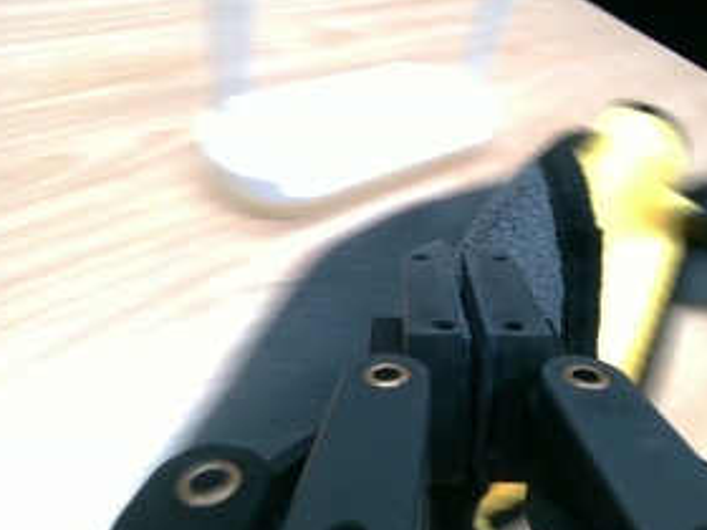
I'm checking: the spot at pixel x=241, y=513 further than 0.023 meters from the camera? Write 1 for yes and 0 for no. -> 1
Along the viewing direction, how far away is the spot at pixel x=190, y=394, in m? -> 0.198 meters
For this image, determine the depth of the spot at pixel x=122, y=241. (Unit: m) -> 0.239 meters
